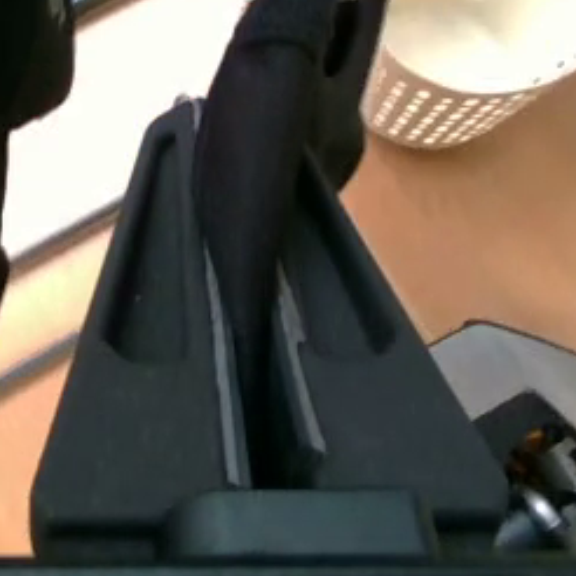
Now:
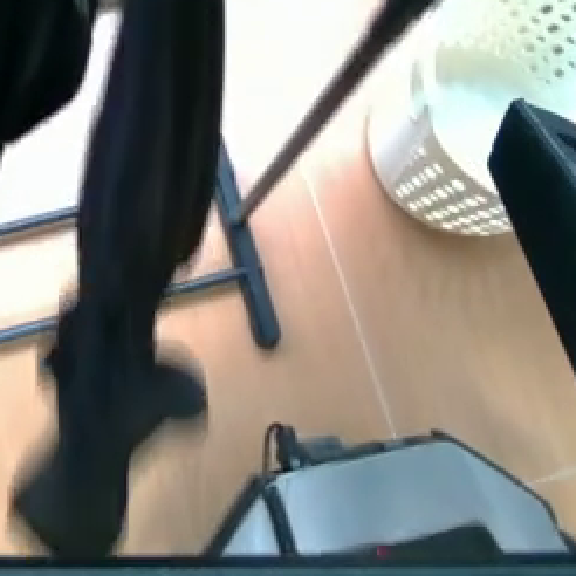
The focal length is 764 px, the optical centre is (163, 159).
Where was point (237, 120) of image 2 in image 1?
hidden
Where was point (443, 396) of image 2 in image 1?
[470, 297]
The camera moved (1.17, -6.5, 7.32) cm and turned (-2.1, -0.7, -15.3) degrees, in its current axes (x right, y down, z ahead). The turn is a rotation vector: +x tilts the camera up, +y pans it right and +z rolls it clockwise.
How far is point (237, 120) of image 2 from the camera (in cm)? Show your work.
Match in image 1: hidden, so can't triangulate
Estimated depth ≈ 133.9 cm
